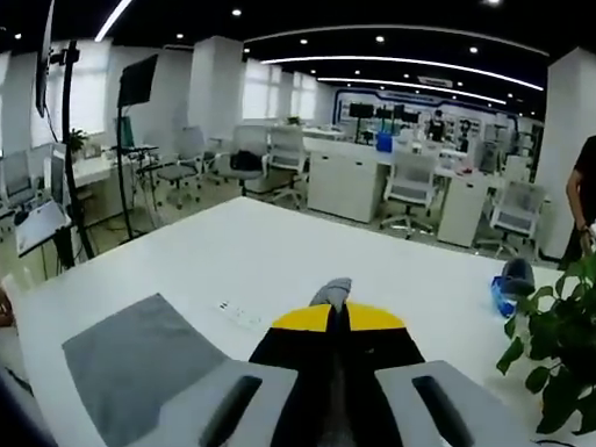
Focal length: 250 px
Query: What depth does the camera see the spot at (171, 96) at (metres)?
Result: 4.046
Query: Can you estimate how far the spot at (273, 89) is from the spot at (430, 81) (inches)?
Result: 144.6
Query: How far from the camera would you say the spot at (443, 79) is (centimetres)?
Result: 421.6
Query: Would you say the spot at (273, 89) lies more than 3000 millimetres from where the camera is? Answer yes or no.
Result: Yes.
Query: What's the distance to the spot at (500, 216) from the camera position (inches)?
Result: 70.5
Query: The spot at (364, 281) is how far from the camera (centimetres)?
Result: 65.7
